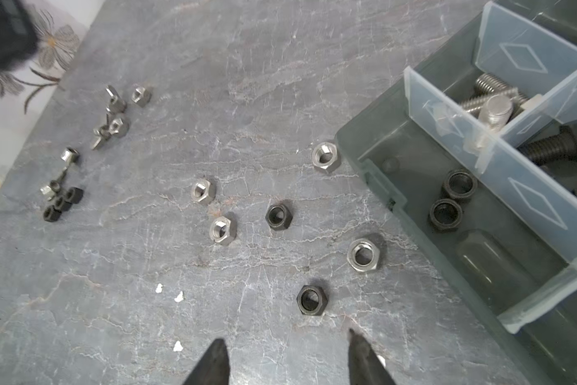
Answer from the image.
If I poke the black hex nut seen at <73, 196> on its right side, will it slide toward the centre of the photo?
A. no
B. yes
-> A
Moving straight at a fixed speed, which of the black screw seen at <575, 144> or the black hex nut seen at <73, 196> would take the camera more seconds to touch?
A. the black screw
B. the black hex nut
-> B
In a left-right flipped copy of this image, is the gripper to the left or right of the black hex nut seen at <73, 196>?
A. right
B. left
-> B
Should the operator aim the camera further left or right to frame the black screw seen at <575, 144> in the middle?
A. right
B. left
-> A
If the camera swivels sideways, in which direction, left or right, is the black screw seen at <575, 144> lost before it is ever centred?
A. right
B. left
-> B
